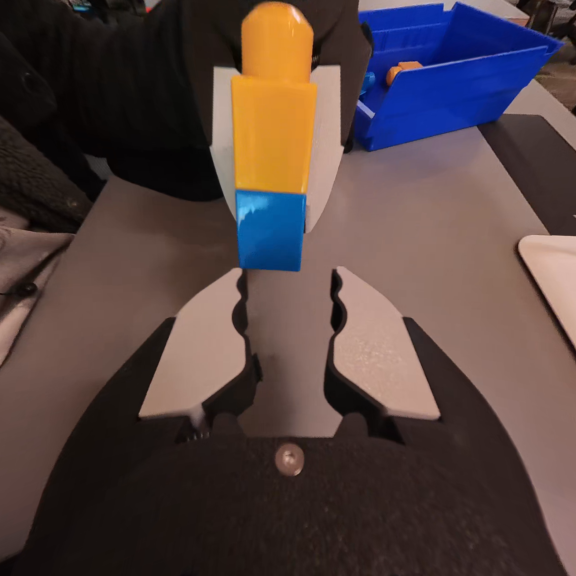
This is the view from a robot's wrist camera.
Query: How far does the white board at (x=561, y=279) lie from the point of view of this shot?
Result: 0.257 meters.
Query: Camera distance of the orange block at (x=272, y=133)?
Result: 0.096 meters.
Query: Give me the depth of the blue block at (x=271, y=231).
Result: 0.119 meters.
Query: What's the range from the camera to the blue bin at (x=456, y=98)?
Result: 0.345 meters.
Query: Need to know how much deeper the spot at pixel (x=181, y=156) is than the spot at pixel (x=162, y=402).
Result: 0.258 meters.
